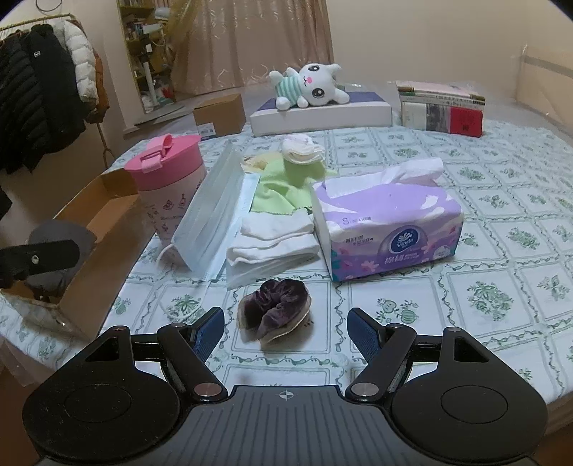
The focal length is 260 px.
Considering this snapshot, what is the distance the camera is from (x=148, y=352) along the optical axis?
82 millimetres

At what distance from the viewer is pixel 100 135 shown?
1.372 meters

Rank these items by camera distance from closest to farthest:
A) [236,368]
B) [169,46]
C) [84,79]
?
[236,368] < [84,79] < [169,46]

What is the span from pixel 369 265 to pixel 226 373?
156 mm

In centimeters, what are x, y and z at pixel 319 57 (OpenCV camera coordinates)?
(26.5, -149.8, 171.2)

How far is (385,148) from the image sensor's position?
1.598 feet

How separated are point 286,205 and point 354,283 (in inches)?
5.37

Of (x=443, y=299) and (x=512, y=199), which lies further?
(x=512, y=199)

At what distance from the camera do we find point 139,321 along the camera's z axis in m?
0.252

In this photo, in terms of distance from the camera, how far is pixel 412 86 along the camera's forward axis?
1.772ft

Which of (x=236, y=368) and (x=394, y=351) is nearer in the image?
(x=394, y=351)

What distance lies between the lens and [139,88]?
1.599 metres

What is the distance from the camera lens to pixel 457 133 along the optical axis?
54.0 cm

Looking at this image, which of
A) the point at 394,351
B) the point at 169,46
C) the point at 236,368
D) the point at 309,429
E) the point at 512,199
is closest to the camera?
the point at 309,429

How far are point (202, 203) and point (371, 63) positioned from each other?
1.434m

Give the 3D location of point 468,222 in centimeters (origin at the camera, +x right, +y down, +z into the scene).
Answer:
(23.4, -3.2, 28.5)

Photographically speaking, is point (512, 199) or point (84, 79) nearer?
point (512, 199)

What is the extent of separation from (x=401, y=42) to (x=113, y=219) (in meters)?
1.568

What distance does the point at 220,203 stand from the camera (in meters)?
0.312

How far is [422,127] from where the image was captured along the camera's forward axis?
57.0 centimetres

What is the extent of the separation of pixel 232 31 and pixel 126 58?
2.939 feet

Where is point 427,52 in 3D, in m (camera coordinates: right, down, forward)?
(0.797, -1.097, 1.049)

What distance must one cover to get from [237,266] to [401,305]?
0.166 metres
